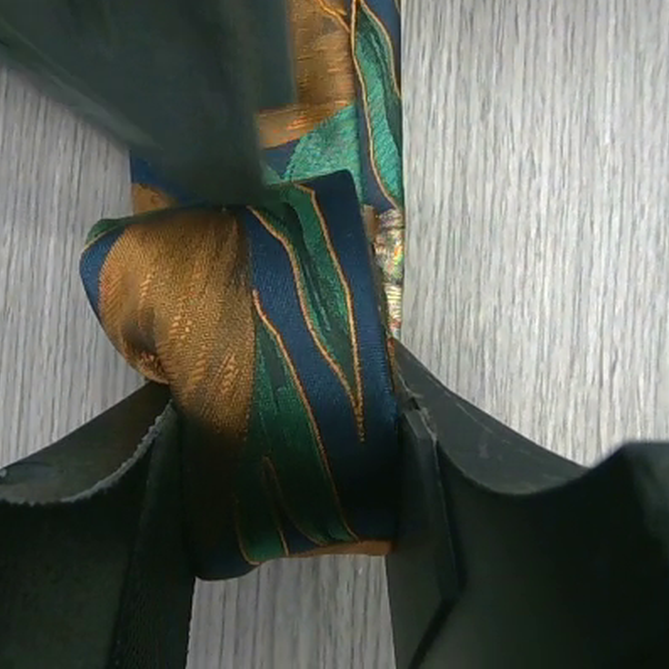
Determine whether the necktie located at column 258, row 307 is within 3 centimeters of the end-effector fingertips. No
